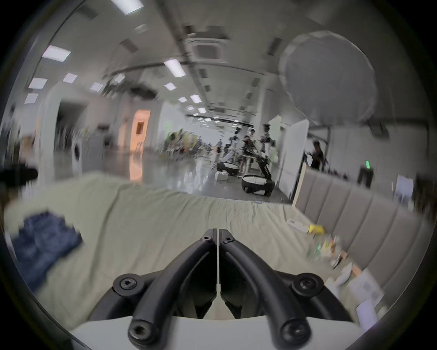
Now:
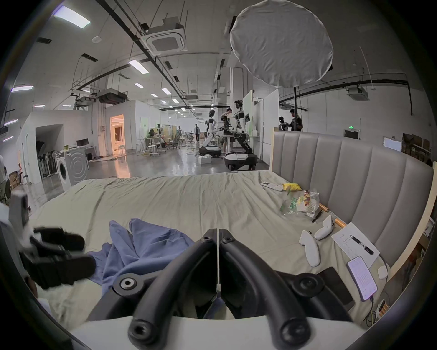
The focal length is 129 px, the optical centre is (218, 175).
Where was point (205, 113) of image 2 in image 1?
[227, 127]
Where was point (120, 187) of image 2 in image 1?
[137, 196]
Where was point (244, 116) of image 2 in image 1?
[269, 141]
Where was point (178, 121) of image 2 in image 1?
[199, 130]
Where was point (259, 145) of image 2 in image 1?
[278, 171]
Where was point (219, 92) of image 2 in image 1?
[246, 110]
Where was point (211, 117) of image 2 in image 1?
[235, 135]
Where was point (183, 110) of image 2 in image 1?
[207, 120]
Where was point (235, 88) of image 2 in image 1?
[264, 110]
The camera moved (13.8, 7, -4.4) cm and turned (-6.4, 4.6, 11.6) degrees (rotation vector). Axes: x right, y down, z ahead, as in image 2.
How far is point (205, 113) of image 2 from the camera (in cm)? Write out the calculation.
Match in image 1: (227, 127)
Lens distortion: too large to triangulate
Estimated depth ≈ 667.0 cm
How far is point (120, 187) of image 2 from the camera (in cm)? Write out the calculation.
Match in image 1: (137, 196)
Lens distortion: too large to triangulate
Estimated depth ≈ 74.5 cm
